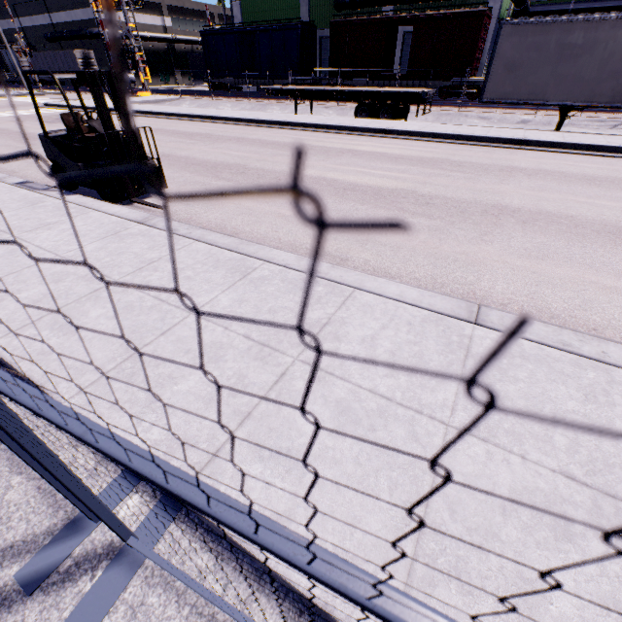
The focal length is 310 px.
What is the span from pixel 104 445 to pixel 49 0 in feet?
233

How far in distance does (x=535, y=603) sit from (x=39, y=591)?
2.42 metres

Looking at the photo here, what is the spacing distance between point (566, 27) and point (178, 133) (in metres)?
16.0

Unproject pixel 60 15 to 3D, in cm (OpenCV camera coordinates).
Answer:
(-3518, -4160, 4372)

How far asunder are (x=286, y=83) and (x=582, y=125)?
75.7 ft

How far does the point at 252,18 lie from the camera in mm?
31375

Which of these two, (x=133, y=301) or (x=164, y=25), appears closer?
(x=133, y=301)

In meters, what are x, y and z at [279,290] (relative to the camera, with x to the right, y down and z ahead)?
(-0.35, -0.23, 3.49)

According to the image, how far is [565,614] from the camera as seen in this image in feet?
4.61

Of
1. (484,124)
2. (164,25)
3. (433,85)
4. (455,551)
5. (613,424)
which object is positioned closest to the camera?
(455,551)

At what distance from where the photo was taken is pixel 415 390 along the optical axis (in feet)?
7.85

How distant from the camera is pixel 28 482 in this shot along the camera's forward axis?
2.00 metres

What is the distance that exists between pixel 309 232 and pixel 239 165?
5226 millimetres

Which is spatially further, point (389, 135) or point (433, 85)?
point (433, 85)

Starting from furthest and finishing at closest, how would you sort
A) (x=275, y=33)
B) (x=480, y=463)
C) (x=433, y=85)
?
(x=275, y=33), (x=433, y=85), (x=480, y=463)

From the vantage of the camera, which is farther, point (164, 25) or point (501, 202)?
point (164, 25)

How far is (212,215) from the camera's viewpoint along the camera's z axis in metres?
6.02

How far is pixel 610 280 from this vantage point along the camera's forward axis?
4.12 meters

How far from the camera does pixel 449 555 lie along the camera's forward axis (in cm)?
158

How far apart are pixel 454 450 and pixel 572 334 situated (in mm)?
1827

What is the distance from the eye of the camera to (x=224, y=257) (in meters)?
4.11

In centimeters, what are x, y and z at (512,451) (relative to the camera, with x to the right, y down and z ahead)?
(130, 91, 201)

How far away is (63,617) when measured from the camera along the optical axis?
4.95ft
